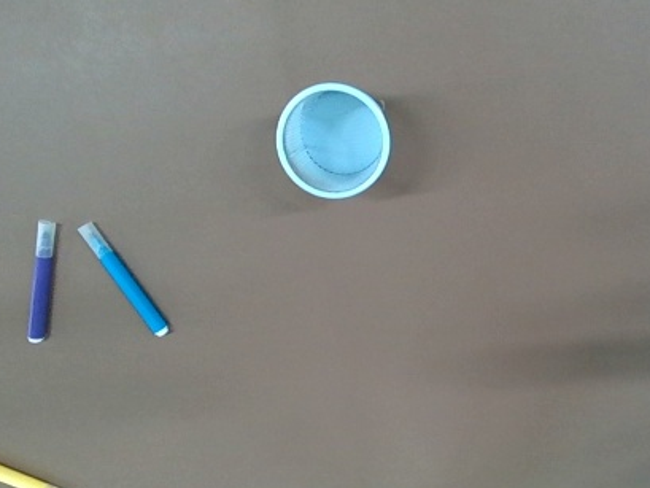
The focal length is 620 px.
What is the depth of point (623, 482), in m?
0.703
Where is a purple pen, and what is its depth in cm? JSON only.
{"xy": [45, 229], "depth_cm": 60.4}
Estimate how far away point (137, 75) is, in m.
0.562
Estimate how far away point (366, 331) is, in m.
0.643
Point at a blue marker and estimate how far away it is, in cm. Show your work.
Position in the image: (115, 267)
Edge pixels: (84, 226), (164, 335)
Size in the image = sqrt((164 - 84)**2 + (335 - 226)**2) = 135 px
True size ~ 13.3 cm
Distance from the camera = focal length * true size / size in the image = 620 * 13.3 / 135 = 61.1 cm
